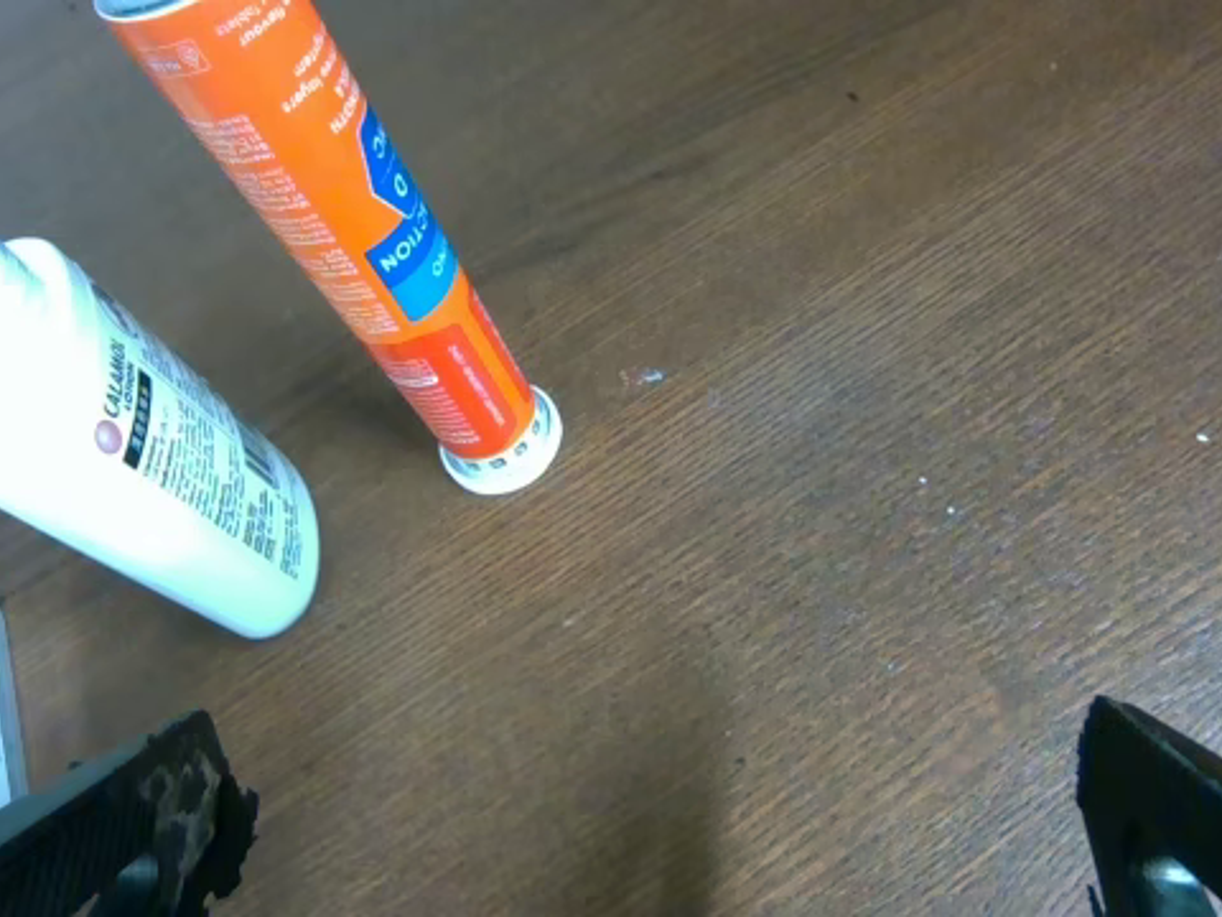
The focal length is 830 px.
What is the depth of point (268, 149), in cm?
13.3
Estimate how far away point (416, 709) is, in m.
0.200
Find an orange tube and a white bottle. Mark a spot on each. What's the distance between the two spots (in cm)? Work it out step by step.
Orange tube: at (344, 217), depth: about 14.7 cm
White bottle: at (92, 419), depth: about 15.3 cm
Gap in the image plane: about 6.1 cm
Depth gap = 15.3 - 14.7 = 0.6 cm
Total distance = sqrt(gap in the image plane^2 + depth gap^2) = sqrt(6.1^2 + 0.6^2) = 6.1 cm
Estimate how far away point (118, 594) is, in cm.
23.8
